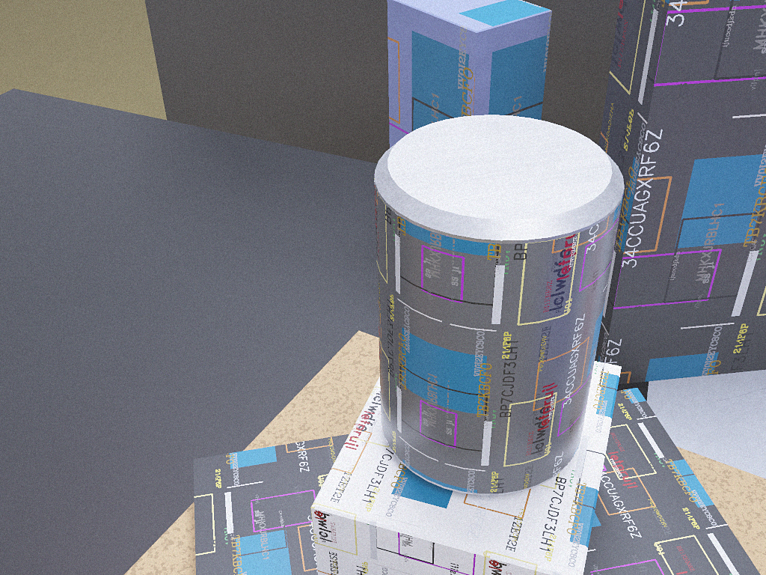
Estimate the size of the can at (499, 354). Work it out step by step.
Real size: about 12.6 cm
Edge pixels: (499, 115), (499, 495)
Size in pixels = 495 - 115 = 380 px
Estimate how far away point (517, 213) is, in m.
0.22
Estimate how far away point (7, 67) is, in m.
3.52
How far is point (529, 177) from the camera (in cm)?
23.9
